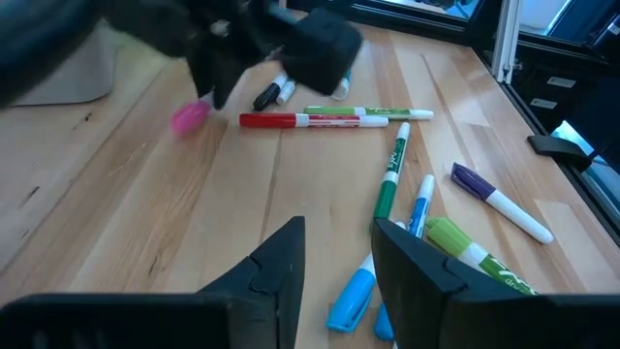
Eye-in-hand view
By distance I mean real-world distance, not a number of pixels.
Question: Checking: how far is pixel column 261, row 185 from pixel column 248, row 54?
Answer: Roughly 0.086 meters in a straight line.

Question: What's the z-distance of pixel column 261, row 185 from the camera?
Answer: Pixel column 261, row 185 sits about 0.221 meters away.

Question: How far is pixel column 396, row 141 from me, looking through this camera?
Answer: The camera is 0.277 meters from pixel column 396, row 141.

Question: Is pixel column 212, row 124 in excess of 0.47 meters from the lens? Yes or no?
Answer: no

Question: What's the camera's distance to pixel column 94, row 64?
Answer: 0.231 meters, roughly.

